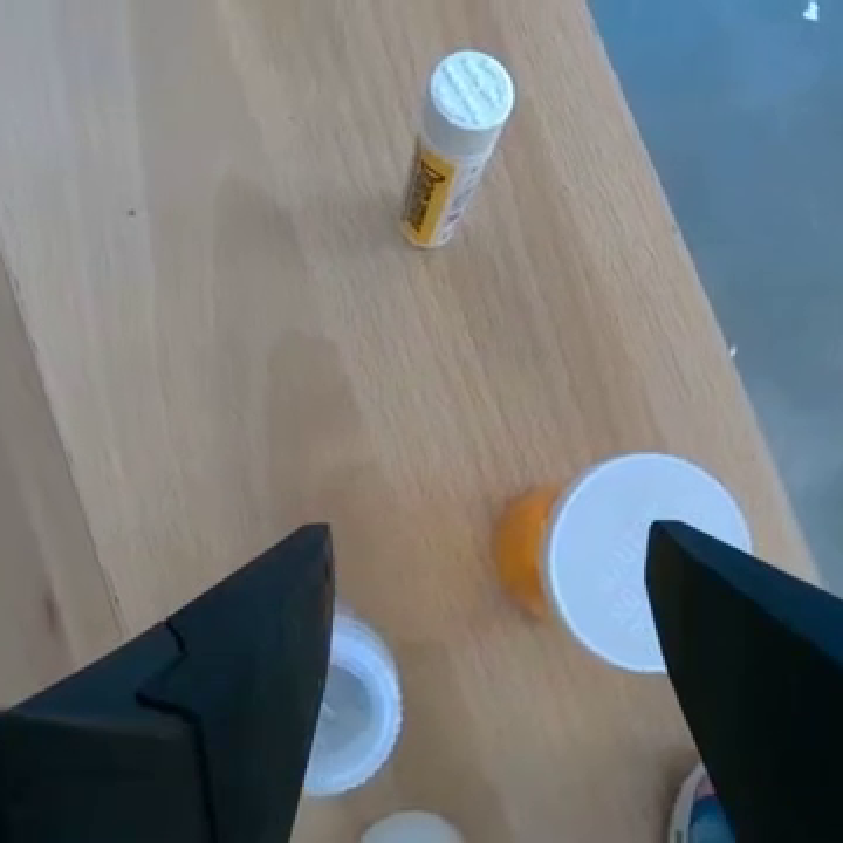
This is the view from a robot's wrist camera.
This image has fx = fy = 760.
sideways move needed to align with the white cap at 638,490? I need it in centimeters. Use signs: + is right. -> 3.4
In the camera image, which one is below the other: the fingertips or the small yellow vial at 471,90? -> the fingertips
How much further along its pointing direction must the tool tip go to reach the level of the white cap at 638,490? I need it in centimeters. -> 5.0
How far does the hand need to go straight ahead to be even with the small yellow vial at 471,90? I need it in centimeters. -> 7.9
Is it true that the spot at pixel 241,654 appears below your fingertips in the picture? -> yes
